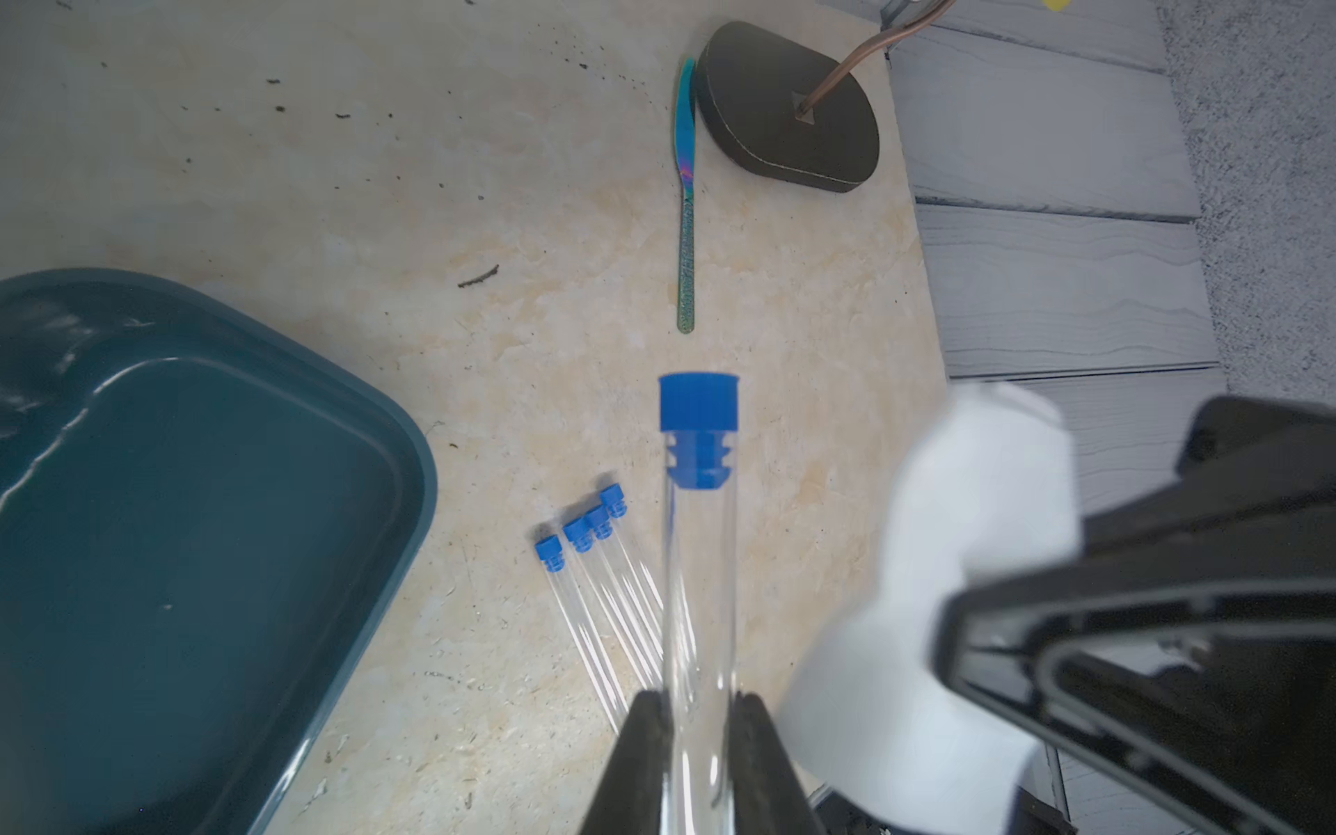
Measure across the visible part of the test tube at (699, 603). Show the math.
True span ≈ 1.2 cm
Edges: (666, 603), (735, 603)
Span in pixels = 735 - 666 = 69 px
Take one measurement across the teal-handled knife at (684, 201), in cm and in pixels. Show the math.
True span ≈ 22.4 cm
Edges: (684, 62), (684, 333)
Span in pixels = 333 - 62 = 271 px
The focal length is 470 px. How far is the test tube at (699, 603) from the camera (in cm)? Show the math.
Distance from the camera = focal length * true span / span in pixels = 470 * 1.2 / 69 = 8.2 cm
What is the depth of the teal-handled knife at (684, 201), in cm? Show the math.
Distance from the camera = focal length * true span / span in pixels = 470 * 22.4 / 271 = 38.8 cm
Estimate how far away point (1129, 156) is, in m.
0.47
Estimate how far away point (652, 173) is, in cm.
37.8
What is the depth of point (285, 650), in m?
0.24
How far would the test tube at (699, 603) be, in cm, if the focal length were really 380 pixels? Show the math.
Distance from the camera = focal length * true span / span in pixels = 380 * 1.2 / 69 = 6.6 cm
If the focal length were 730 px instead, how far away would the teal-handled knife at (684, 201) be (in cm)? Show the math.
Distance from the camera = focal length * true span / span in pixels = 730 * 22.4 / 271 = 60.3 cm
